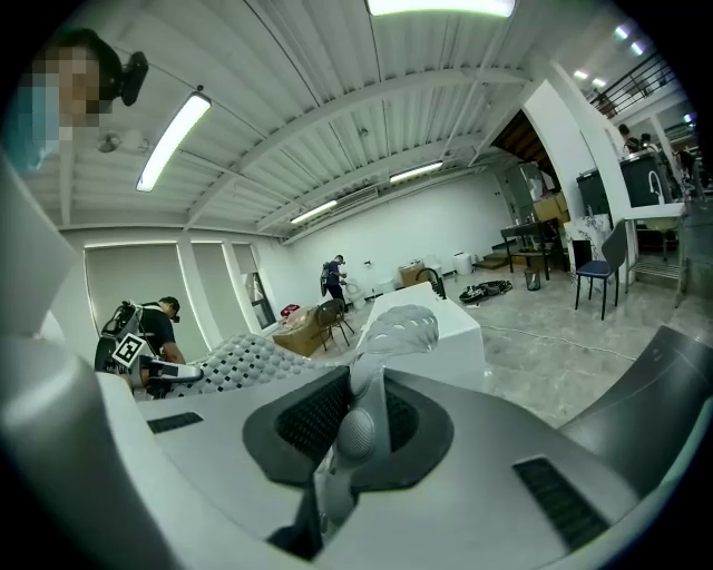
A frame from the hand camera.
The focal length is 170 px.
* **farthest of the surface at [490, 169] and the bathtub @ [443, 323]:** the surface at [490, 169]
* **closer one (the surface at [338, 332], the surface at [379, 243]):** the surface at [338, 332]
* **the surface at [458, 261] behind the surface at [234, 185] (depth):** 187 centimeters
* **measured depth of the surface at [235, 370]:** 28 centimeters
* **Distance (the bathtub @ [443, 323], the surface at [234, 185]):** 314 centimeters
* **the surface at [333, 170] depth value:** 283 centimeters
